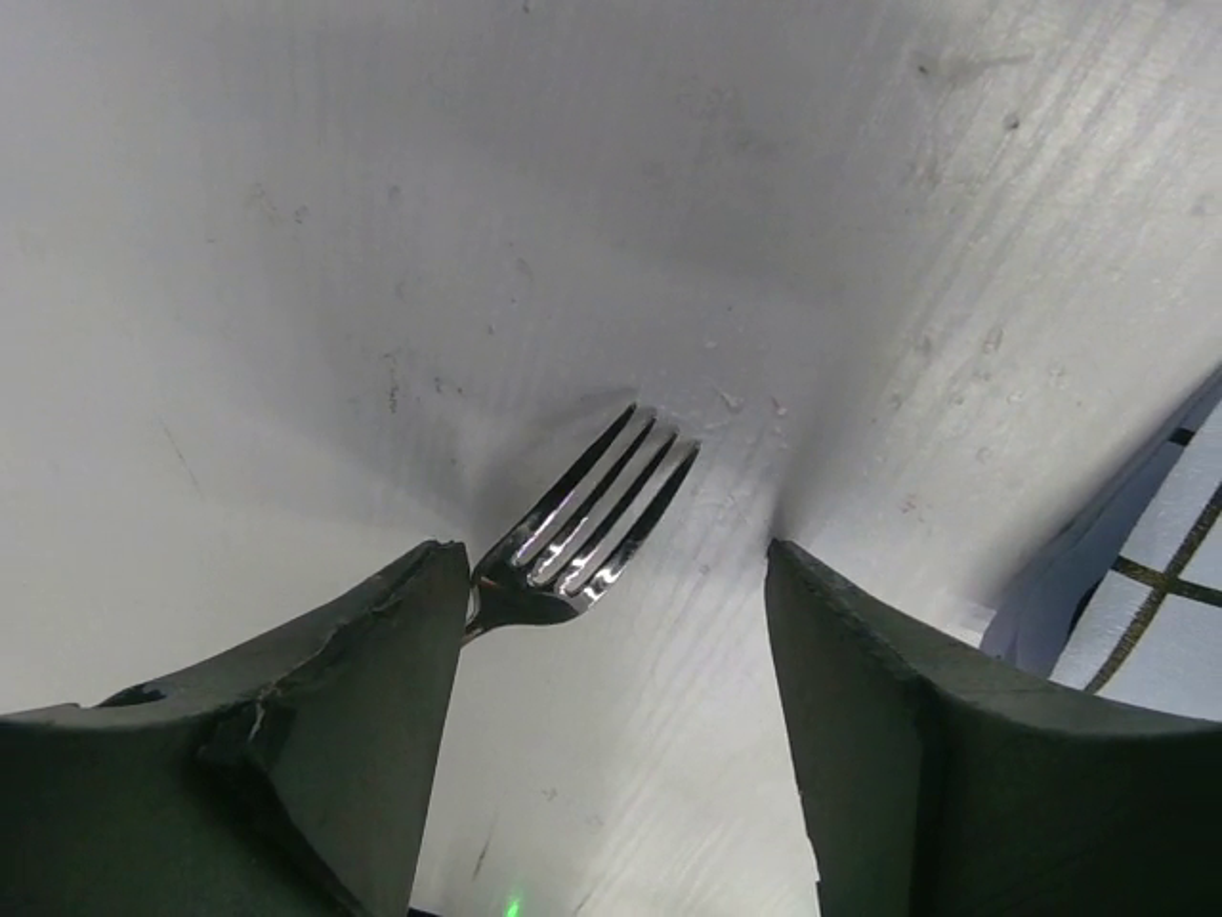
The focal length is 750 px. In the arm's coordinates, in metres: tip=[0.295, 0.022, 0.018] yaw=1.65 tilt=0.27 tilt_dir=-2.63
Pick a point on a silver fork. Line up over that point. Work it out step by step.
Silver fork: at (558, 562)
Going straight down, the gripper lands at: (613, 552)
Error right in the image ≈ -0.011 m
Error up in the image ≈ -0.001 m
Image right, in the arm's axes = (cos(yaw), sin(yaw)) = (cos(1.65), sin(1.65)) = (-0.079, 0.997)
Image up, in the arm's axes = (-sin(yaw), cos(yaw)) = (-0.997, -0.079)
Move = error right × image right + error up × image up = -0.011 × (-0.079, 0.997) + (-0.001) × (-0.997, -0.079) = (0.002, -0.011) m
Goal = tip + move = (0.295, 0.022) + (0.002, -0.011) = (0.297, 0.011) m
Distance to move = √(0.002² + (-0.011)²) = 0.011 m
Lined up before moving (within 0.02 m)? 0.011 < 0.02, so yes
